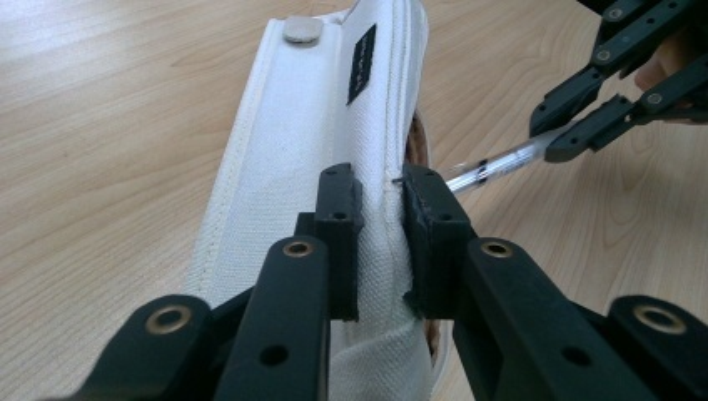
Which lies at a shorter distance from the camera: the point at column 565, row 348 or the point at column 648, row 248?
The point at column 565, row 348.
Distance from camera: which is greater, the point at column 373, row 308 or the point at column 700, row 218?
The point at column 700, row 218.
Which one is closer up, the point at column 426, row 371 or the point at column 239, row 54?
The point at column 426, row 371.
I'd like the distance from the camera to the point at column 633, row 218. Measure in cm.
~26.6 cm.
